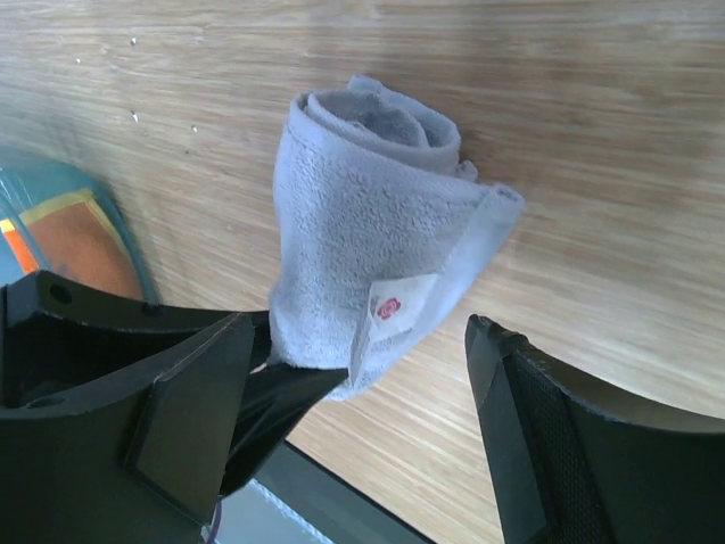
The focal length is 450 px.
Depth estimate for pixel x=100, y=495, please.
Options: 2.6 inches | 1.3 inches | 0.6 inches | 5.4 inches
2.6 inches
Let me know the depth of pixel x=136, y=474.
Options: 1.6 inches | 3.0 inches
3.0 inches
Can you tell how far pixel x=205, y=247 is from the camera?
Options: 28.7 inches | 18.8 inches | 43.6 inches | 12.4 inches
12.4 inches
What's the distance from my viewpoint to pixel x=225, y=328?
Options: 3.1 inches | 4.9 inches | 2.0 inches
4.9 inches
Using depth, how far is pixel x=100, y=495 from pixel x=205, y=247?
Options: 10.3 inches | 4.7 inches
10.3 inches
